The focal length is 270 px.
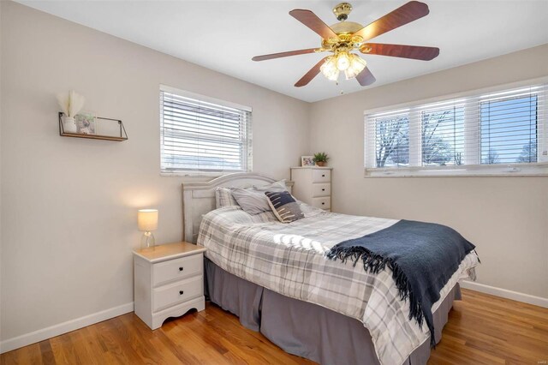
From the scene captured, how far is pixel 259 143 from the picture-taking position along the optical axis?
3816mm

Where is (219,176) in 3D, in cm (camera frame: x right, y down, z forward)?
(-67, -8, 333)

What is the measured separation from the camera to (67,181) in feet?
7.30

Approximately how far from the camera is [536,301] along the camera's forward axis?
8.84 ft

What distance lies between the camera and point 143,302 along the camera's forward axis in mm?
2387

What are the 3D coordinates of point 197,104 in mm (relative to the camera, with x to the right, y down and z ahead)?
(-895, -905, 3164)

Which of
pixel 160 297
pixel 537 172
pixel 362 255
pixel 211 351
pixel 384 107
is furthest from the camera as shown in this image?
pixel 384 107

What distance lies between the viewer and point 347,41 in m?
1.85

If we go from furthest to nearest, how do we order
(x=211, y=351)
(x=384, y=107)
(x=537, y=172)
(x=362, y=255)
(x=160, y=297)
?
(x=384, y=107), (x=537, y=172), (x=160, y=297), (x=211, y=351), (x=362, y=255)

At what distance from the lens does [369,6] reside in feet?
6.65

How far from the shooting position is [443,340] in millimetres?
2092

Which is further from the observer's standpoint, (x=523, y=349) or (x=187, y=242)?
(x=187, y=242)

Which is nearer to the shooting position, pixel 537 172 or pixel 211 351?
pixel 211 351

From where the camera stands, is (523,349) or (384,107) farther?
(384,107)

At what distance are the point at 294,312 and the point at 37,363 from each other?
177cm

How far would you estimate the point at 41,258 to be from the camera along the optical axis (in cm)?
211

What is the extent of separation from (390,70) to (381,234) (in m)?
2.13

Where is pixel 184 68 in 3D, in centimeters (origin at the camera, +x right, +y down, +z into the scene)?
(-99, -126, 299)

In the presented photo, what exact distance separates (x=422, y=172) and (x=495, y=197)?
79cm

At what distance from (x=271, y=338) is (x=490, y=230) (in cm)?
265

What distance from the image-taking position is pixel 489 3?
79.9 inches

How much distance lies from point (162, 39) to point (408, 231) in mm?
2807

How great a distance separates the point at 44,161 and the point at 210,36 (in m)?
1.73
